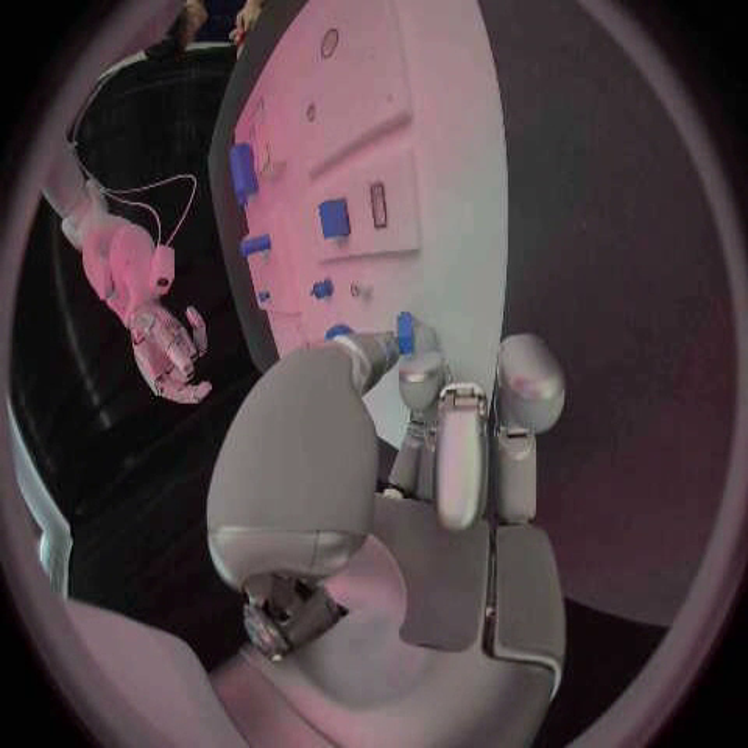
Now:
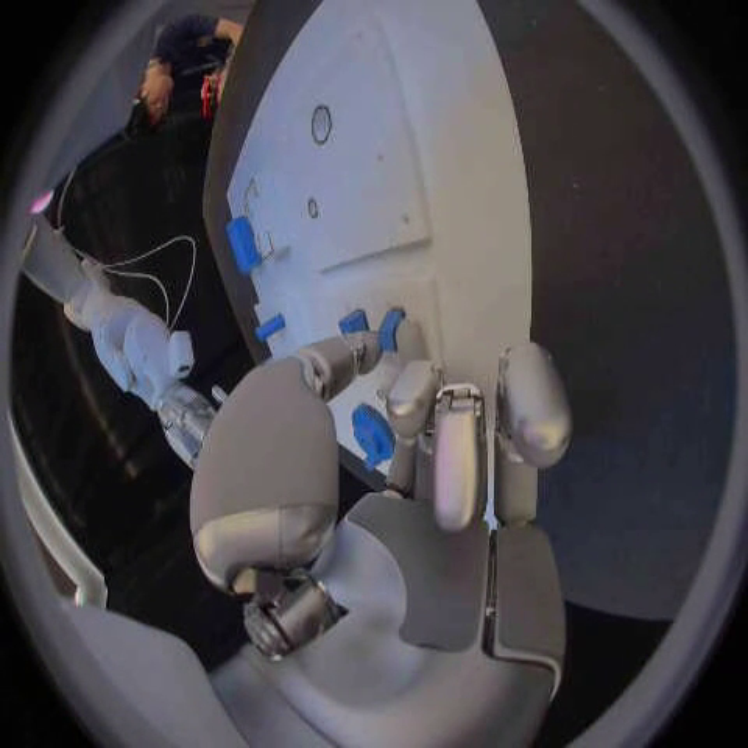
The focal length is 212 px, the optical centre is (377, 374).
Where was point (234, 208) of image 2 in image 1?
[240, 134]
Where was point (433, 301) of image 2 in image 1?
[410, 170]
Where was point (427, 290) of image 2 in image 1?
[405, 159]
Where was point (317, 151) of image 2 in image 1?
[322, 64]
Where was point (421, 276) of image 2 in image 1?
[400, 150]
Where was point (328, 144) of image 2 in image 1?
[332, 56]
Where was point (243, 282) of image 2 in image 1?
[238, 220]
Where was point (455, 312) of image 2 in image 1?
[432, 180]
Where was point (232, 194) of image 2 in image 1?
[241, 125]
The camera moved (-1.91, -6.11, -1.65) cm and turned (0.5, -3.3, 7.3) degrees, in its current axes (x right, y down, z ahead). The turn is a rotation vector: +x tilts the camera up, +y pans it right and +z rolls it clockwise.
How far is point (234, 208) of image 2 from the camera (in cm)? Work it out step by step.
Same point in image 1: (240, 134)
Lens distortion: too large to triangulate
Depth ≈ 23.7 cm
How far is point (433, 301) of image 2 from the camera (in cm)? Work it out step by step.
Same point in image 1: (410, 170)
Lens distortion: too large to triangulate
Depth ≈ 11.4 cm
